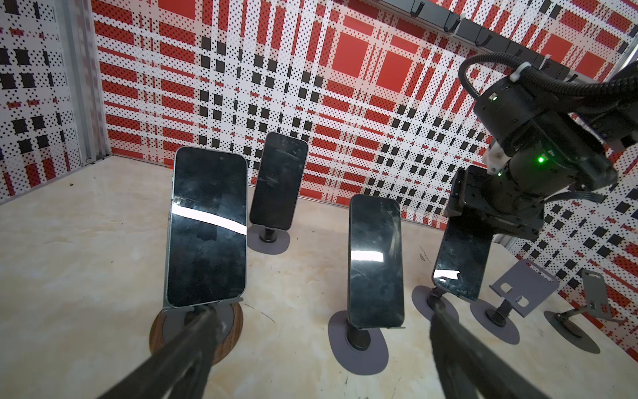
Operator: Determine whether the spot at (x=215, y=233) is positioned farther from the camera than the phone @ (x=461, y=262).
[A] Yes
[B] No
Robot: B
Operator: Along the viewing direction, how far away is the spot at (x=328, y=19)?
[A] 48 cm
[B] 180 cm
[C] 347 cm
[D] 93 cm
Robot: A
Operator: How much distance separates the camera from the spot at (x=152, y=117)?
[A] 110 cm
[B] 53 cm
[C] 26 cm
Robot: B
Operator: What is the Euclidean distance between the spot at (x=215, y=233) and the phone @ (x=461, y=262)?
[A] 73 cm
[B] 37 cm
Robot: B
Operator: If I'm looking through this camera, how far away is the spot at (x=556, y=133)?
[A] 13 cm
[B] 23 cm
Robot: B
